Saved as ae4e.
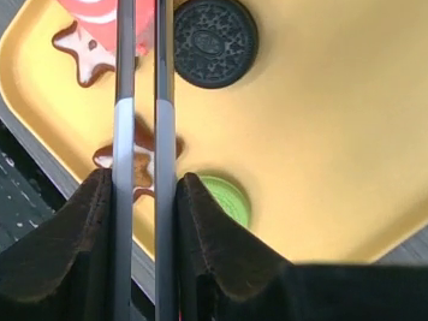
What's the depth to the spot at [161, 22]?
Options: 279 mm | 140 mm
140 mm
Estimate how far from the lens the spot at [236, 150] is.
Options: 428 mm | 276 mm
276 mm
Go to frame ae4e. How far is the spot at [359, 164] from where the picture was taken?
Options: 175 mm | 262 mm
262 mm
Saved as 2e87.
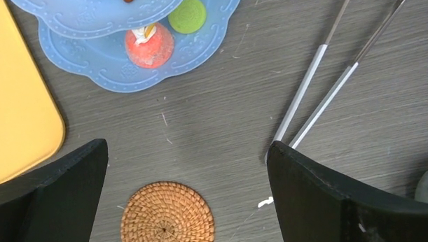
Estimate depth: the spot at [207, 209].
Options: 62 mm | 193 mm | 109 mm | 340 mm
340 mm
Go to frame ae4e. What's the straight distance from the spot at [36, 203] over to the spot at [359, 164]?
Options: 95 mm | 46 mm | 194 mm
194 mm
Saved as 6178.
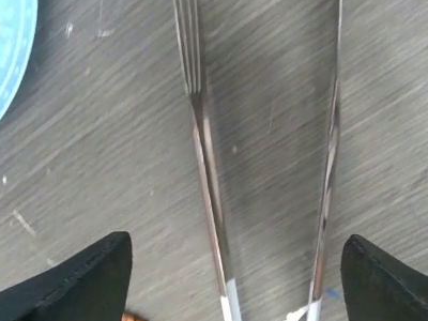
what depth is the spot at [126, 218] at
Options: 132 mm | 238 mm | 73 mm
238 mm
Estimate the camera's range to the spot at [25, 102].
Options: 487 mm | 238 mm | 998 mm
238 mm
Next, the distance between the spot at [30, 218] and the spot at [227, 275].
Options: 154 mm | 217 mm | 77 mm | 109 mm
109 mm
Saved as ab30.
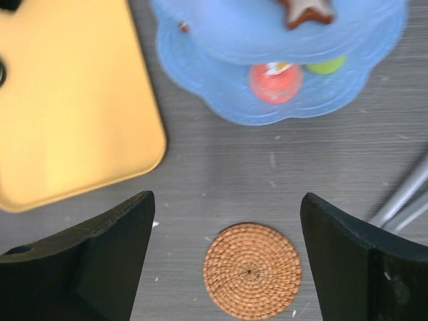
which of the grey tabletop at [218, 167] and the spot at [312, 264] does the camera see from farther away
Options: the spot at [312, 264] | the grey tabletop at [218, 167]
the grey tabletop at [218, 167]
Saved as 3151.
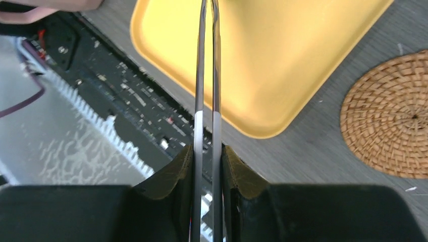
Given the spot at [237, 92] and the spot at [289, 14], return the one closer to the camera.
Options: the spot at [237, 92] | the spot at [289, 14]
the spot at [289, 14]
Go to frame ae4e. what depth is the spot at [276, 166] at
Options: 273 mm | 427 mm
273 mm
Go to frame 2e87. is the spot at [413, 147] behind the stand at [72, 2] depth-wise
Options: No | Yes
Yes
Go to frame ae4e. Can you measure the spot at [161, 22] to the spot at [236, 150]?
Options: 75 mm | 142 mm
142 mm
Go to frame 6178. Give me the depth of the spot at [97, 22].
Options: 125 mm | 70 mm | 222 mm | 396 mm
222 mm
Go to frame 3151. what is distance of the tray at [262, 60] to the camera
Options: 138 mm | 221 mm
221 mm
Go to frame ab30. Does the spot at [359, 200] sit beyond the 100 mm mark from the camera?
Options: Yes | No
Yes
